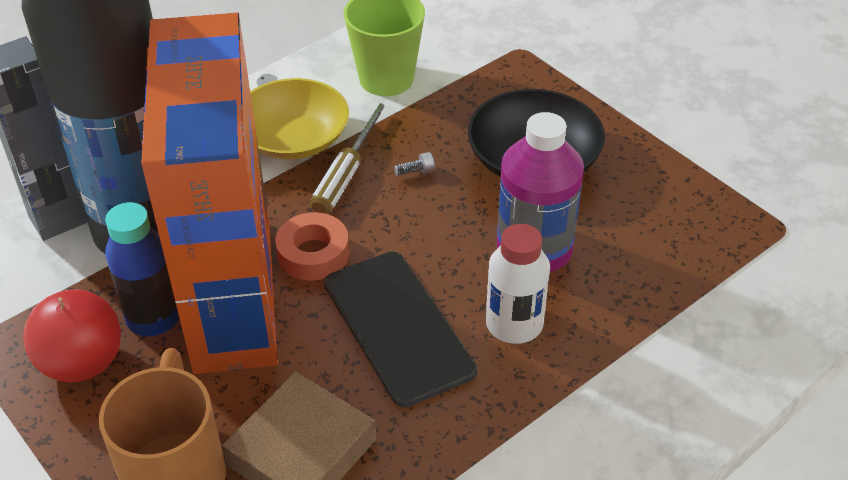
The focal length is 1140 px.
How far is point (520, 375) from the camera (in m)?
0.870
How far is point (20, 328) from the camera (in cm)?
90.3
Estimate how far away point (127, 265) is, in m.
0.840
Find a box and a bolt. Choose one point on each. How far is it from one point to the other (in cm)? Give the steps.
Box: at (209, 190), depth ≈ 73.7 cm
Bolt: at (418, 165), depth ≈ 101.5 cm
Offset across the image ≈ 13.8 cm
Depth offset = 101.5 − 73.7 = 27.8 cm
Straight-line distance = √(offset across the image² + depth offset²) = √(13.8² + 27.8²) = 31.0 cm
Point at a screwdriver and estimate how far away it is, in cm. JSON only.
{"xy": [341, 171], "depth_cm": 99.8}
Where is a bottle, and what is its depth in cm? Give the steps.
Location: (542, 186)
Edge pixels: (500, 185), (579, 195)
Size in pixels = √((579 − 500)² + (195 − 185)²) = 80 px
True size ≈ 6.3 cm
Depth = focal length × true size ÷ size in pixels = 1140 × 6.3 ÷ 80 = 89.8 cm
